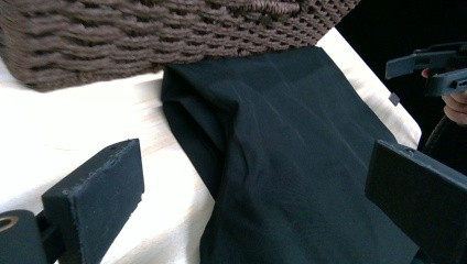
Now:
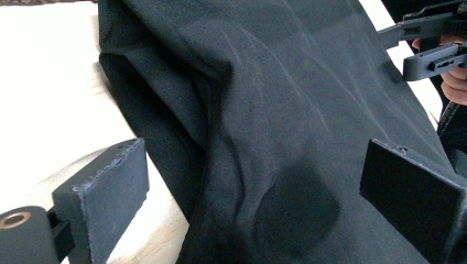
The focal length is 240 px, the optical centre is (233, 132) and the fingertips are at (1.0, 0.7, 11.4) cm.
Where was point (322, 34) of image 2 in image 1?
[300, 82]
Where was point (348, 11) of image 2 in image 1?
[320, 64]
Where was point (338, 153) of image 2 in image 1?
[312, 158]
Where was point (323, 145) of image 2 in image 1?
[300, 153]
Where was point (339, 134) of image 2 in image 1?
[313, 147]
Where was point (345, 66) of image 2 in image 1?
[318, 102]
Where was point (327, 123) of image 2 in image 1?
[303, 139]
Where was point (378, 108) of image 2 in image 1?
[346, 131]
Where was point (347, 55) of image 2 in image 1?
[320, 95]
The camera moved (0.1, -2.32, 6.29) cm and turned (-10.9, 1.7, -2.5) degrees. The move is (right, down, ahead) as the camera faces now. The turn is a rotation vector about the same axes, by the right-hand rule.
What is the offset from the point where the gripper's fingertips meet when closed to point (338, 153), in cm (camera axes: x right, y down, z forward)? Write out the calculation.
In image 1: (312, 158)
Lens distortion: small
With the camera's turn undone = (312, 158) rotated by (10.9, -1.7, 2.5) degrees = (304, 115)
Disparity in y = 115 - 153 = -38 px
Pixels from centre = 115 - 132 = -17 px
Depth = (focal length × move down - pixels from centre × move ahead) / disparity = (240 × (-2.32) - (-17) × 6.29) / (-38) = (-556.8 - (-106.93)) / (-38) = -449.87 / (-38) = 11.8 cm
Right of the camera = (x - centre x) × depth / focal length = (338 - 233) × 11.8 / 240 = 5.2 cm
Down from the camera = (y - centre y) × depth / focal length = (153 - 132) × 11.8 / 240 = 1.0 cm
Offset = (right, down, depth) - fingertips = (5.2, 1.0, 11.8) - (1.0, 0.7, 11.4) = (4.2, 0.3, 0.4) cm
Between the fingers? maybe
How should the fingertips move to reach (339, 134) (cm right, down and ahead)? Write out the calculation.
In image 1: (313, 147)
Lens distortion: small
With the camera's turn undone = (313, 147) rotated by (10.9, -1.7, 2.5) degrees = (306, 105)
Disparity in x = 306 - 339 = -33 px
Pixels from centre = 306 - 233 = 73 px
Depth = (focal length × move right - pixels from centre × move ahead) / disparity = (240 × 0.1 - 73 × 6.29) / (-33) = (24 - 459.17) / (-33) = -435.17 / (-33) = 13.2 cm
Right of the camera = (x - centre x) × depth / focal length = (339 - 233) × 13.2 / 240 = 5.8 cm
Down from the camera = (y - centre y) × depth / focal length = (134 - 132) × 13.2 / 240 = 0.1 cm
Offset = (right, down, depth) - fingertips = (5.8, 0.1, 13.2) - (1.0, 0.7, 11.4) = (4.8, -0.6, 1.8) cm
Between the fingers? no
